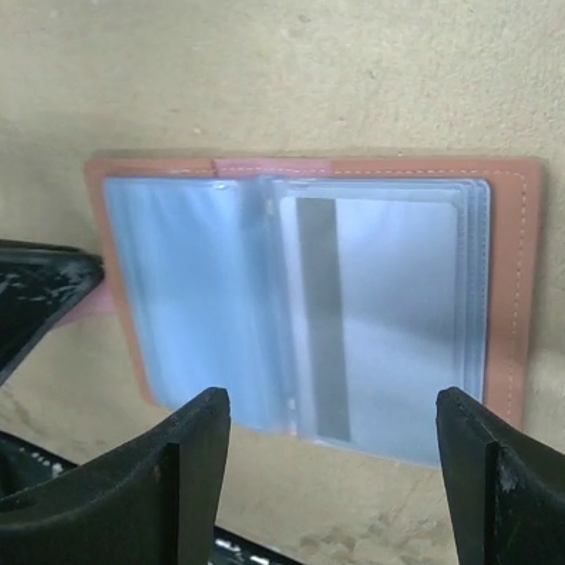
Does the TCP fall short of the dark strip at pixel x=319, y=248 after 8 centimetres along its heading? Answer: No.
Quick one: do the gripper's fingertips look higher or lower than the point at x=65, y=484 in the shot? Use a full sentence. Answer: The gripper's fingertips are higher in the shot.
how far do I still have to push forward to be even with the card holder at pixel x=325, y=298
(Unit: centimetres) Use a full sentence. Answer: Only counting the approach direction, the card holder at pixel x=325, y=298 is forward of the fingertip plane by 4 centimetres.
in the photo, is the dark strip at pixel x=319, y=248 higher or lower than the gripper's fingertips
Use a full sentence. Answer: The dark strip at pixel x=319, y=248 is higher in the photo.
